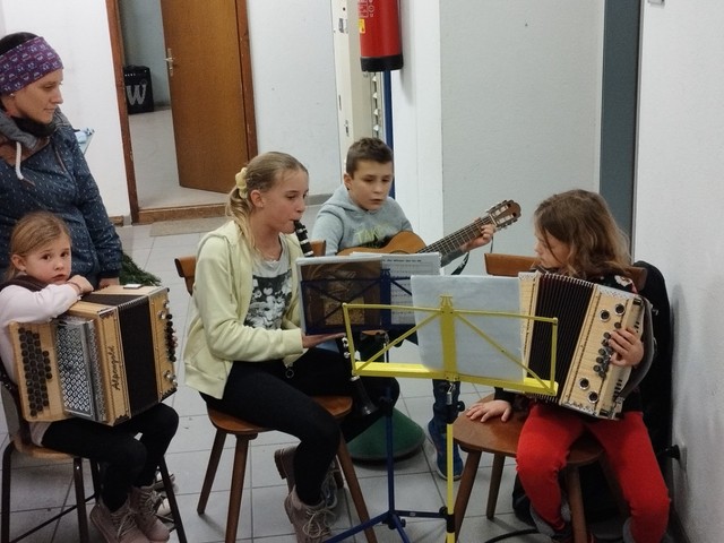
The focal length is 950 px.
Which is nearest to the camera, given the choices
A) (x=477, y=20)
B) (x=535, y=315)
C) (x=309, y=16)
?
(x=535, y=315)

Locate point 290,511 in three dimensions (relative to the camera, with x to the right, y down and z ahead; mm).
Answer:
(-202, 677, 2674)

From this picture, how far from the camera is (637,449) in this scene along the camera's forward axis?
94.7 inches

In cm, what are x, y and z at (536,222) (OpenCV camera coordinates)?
(46, -13, 249)

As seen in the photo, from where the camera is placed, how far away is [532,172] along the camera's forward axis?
154 inches

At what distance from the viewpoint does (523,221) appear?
13.1 ft

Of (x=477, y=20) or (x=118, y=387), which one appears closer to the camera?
(x=118, y=387)

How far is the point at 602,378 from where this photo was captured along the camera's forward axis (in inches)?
90.6

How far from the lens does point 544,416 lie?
8.07 ft

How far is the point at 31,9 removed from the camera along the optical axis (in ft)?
19.7

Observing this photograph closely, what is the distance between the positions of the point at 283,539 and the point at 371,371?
90 centimetres

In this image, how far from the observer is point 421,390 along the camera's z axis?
3701 millimetres

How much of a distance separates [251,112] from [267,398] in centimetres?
431

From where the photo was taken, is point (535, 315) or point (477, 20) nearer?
point (535, 315)

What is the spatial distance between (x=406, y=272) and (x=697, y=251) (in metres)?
0.74

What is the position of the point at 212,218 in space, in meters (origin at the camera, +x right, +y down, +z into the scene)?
(-1.04, -0.37, 6.60)

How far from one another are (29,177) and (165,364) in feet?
2.29

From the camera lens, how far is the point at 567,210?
96.0 inches

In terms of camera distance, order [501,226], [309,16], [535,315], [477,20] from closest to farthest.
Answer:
[535,315], [501,226], [477,20], [309,16]

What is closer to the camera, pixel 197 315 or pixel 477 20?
pixel 197 315

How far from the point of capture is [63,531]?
2.86 metres

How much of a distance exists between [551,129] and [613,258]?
153 cm

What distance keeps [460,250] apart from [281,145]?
154 inches
